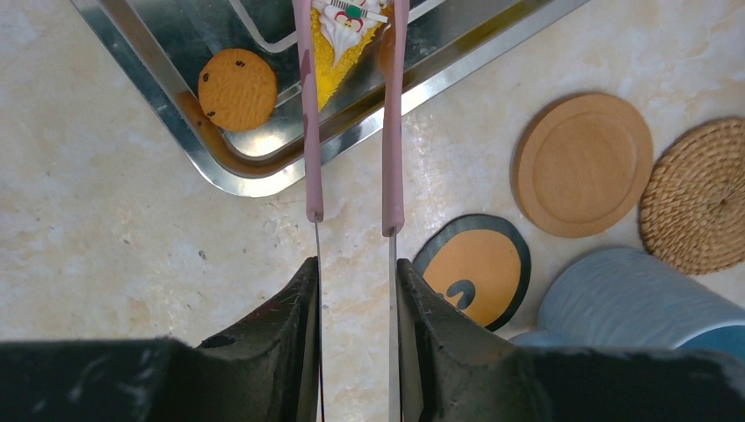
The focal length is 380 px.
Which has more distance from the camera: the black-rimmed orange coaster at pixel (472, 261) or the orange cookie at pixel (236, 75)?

It would be the black-rimmed orange coaster.

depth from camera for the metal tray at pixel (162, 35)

19.9 cm or so.

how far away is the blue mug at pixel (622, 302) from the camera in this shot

Somewhere near 21.0 cm.

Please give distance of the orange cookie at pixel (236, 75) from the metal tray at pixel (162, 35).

The distance is about 4.5 cm.

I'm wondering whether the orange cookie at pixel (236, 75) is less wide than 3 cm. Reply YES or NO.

NO

